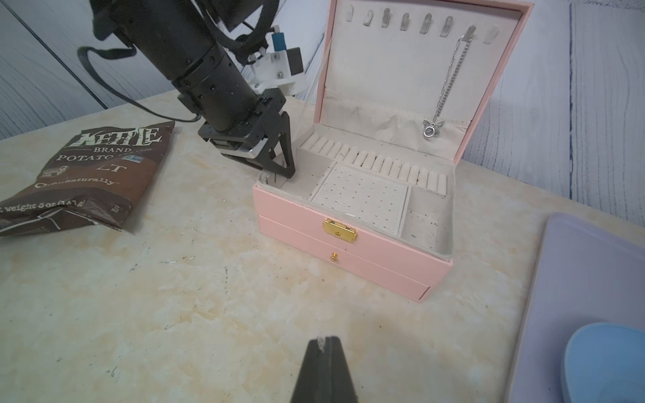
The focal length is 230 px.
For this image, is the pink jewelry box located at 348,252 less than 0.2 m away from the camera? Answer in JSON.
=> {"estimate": false}
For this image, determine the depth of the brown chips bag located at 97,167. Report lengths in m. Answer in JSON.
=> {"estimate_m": 0.327}
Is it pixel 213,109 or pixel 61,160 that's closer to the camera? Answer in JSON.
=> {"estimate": "pixel 213,109"}
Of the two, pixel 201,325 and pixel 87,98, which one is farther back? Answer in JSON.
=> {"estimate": "pixel 87,98"}
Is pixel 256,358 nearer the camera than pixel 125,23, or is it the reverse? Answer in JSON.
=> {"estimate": "pixel 125,23"}
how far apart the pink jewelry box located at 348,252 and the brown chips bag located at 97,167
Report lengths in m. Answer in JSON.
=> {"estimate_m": 0.377}
